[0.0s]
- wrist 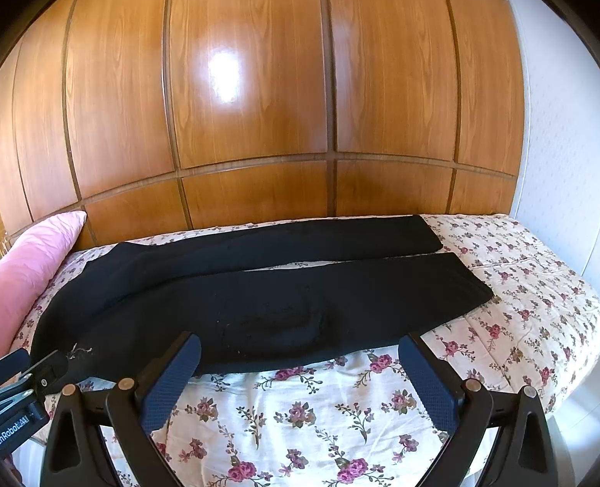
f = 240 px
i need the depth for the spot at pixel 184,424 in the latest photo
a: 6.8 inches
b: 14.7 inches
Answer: a: 6.8 inches
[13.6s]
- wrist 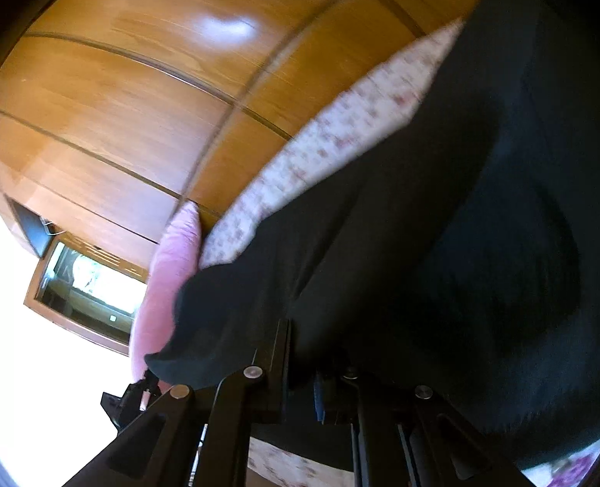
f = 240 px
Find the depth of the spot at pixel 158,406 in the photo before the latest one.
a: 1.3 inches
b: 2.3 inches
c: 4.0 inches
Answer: b: 2.3 inches
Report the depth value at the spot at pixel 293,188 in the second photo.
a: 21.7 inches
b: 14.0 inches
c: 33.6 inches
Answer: b: 14.0 inches
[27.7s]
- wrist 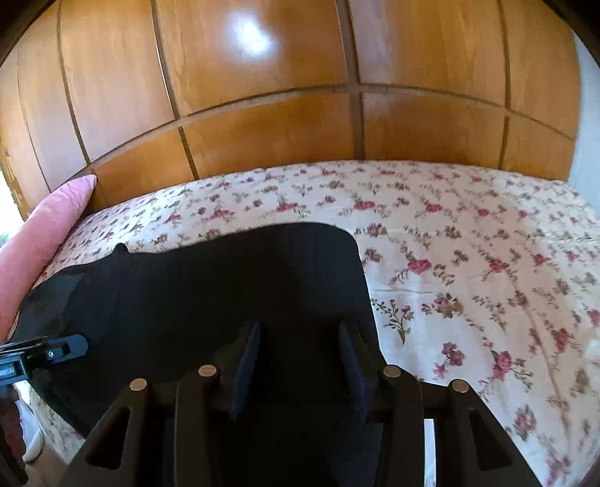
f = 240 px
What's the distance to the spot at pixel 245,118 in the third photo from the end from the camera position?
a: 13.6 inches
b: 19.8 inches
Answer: b: 19.8 inches
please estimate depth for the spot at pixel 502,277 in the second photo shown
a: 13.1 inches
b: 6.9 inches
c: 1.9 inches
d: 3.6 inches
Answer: d: 3.6 inches
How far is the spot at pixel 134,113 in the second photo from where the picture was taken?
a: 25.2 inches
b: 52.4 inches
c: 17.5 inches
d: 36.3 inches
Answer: c: 17.5 inches
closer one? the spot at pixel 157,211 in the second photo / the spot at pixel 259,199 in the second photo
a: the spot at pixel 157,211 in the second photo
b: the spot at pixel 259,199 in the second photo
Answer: b: the spot at pixel 259,199 in the second photo
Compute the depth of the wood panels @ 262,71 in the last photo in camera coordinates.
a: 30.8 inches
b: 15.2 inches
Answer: b: 15.2 inches
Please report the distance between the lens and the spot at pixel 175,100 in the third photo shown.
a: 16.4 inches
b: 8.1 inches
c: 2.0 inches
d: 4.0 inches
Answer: a: 16.4 inches
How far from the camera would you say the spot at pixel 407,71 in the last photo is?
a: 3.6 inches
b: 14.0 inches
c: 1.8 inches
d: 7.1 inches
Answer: b: 14.0 inches
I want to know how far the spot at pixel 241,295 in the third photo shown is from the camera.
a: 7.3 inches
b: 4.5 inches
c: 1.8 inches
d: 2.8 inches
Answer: a: 7.3 inches
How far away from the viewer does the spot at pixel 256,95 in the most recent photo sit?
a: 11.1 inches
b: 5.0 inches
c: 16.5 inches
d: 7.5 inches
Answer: c: 16.5 inches
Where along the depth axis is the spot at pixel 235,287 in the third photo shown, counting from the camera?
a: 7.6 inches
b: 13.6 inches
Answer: a: 7.6 inches
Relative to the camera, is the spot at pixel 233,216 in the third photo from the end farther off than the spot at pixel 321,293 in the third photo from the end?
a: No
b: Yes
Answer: b: Yes
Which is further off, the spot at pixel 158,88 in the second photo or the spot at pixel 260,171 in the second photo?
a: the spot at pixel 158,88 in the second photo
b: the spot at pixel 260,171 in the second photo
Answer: b: the spot at pixel 260,171 in the second photo
